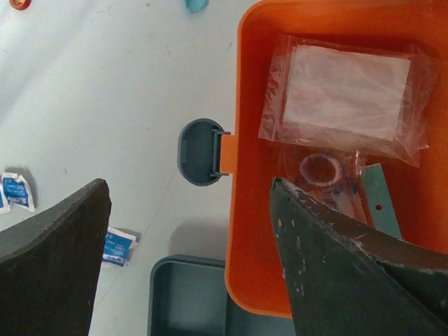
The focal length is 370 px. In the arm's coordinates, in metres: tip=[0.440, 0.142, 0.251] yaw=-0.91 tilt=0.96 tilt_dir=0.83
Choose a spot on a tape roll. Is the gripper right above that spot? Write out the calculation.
Tape roll: at (321, 169)
Going straight down, the gripper lands at: (226, 175)
Error right in the picture ≈ 0.074 m
Error up in the picture ≈ 0.004 m
Picture right, in the arm's axes = (cos(yaw), sin(yaw)) = (cos(-0.91), sin(-0.91)) = (0.614, -0.790)
Picture up, in the arm's axes = (-sin(yaw), cos(yaw)) = (0.790, 0.614)
Move = error right × picture right + error up × picture up = 0.074 × (0.614, -0.790) + 0.004 × (0.790, 0.614) = (0.049, -0.056) m
New position = tip + move = (0.440, 0.142) + (0.049, -0.056) = (0.489, 0.086) m
Distance to move = √(0.049² + (-0.056)²) = 0.074 m
Lined up (within 0.02 m)? 0.074 ≥ 0.02, so no
